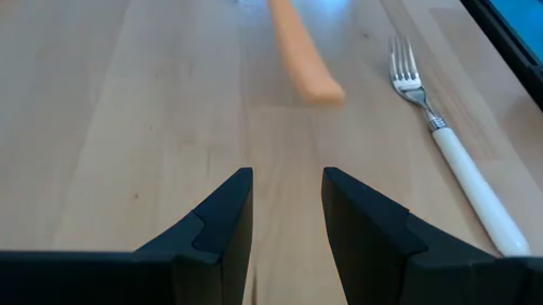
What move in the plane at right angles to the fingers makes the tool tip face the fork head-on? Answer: 0.130 m to the right and 0.070 m down.
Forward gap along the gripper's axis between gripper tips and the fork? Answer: 0.065 m.
